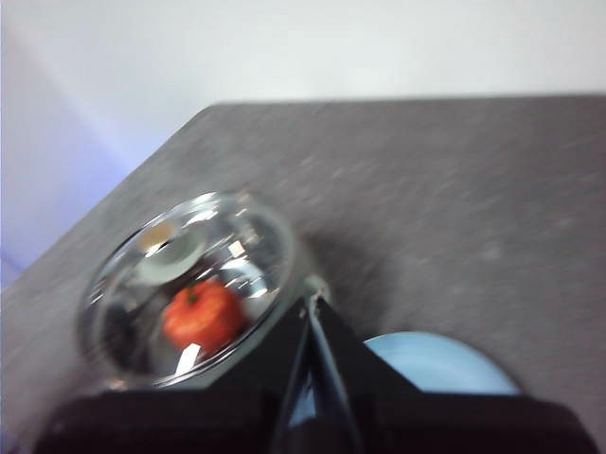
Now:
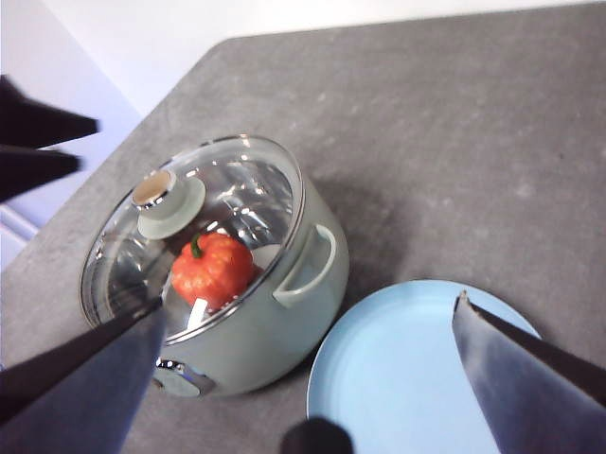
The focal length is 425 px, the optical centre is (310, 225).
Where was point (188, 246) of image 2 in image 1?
[182, 292]
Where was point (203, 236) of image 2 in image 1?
[197, 284]
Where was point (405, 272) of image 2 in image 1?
[388, 324]
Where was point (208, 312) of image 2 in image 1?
[199, 357]
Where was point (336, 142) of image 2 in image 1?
[321, 202]
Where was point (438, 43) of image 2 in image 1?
[413, 121]
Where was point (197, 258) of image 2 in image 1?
[190, 305]
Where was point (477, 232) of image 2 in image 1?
[452, 289]
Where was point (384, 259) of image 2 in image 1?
[367, 312]
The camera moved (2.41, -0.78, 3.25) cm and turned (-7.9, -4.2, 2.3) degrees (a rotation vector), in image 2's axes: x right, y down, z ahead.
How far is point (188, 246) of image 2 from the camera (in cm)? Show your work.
In image 1: (182, 292)
Lens distortion: small
Without the rotation = (182, 292) rotated by (7.9, 4.2, -2.3) degrees = (218, 236)
Parallax in x = 218 - 188 = 30 px
Pixels from centre = 218 - 310 = -92 px
Depth = (focal length * move right - pixels from centre * move ahead) / parallax = (425 * 2.41 - (-92) * 3.25) / 30 = (1024.25 - (-299)) / 30 = 1323.25 / 30 = 44.1 cm
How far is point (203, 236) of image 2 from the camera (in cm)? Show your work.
In image 1: (197, 284)
Lens distortion: small
Without the rotation = (197, 284) rotated by (7.9, 4.2, -2.3) degrees = (232, 228)
Parallax in x = 232 - 203 = 29 px
Pixels from centre = 232 - 310 = -78 px
Depth = (focal length * move right - pixels from centre * move ahead) / parallax = (425 * 2.41 - (-78) * 3.25) / 29 = (1024.25 - (-253.5)) / 29 = 1277.75 / 29 = 44.1 cm
